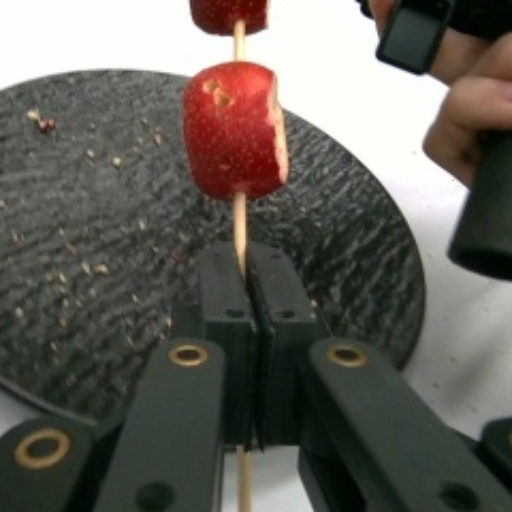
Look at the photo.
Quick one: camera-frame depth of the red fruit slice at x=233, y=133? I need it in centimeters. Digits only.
9.2
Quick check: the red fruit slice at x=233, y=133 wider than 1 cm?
Yes.
